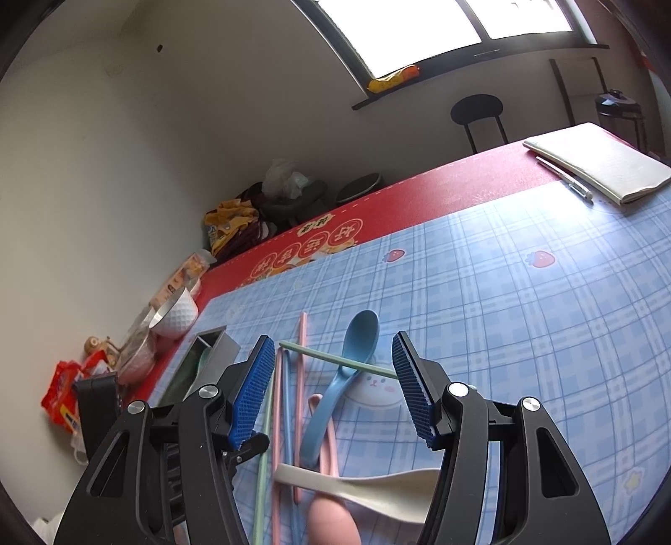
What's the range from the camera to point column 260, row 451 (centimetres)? Roughly 18.2cm from the viewpoint.
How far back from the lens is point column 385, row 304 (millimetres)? 264mm or so.
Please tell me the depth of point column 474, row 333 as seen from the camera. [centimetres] 17.9cm or so.
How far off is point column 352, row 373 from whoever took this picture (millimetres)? It's roughly 203mm from the lens.
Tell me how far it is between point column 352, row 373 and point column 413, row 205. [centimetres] It's about 30.1cm.
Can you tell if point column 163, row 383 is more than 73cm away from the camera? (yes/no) No
